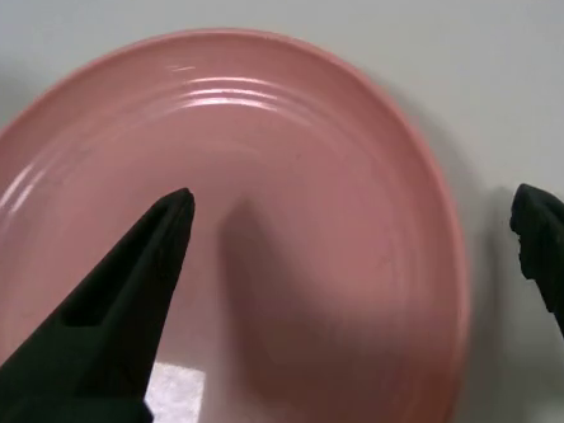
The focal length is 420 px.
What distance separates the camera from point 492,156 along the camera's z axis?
0.12 meters

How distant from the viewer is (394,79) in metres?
0.14

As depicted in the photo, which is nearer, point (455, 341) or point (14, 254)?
point (455, 341)

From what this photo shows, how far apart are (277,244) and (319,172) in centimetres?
2.7

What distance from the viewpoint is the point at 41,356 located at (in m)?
0.07

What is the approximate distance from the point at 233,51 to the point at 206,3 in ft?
0.17

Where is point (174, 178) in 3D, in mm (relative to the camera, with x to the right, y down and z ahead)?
(-38, -12, 152)

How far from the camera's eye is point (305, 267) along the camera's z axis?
0.13 metres

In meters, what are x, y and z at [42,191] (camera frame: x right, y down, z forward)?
(-0.087, -0.007, 0.160)

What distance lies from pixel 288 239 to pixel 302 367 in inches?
1.52

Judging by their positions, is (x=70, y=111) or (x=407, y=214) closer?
(x=407, y=214)

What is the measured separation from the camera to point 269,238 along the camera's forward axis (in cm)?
13.4

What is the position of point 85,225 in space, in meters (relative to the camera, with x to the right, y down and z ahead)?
(-0.070, 0.005, 0.156)

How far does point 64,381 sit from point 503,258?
10.6 cm

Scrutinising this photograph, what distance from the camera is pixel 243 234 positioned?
13.7cm

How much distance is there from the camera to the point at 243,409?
0.405 ft

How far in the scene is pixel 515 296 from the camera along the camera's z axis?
0.352ft

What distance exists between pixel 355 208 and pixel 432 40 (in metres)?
0.07

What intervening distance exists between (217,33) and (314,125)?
4.6cm

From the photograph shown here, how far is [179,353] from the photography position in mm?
134

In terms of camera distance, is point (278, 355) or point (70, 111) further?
point (70, 111)
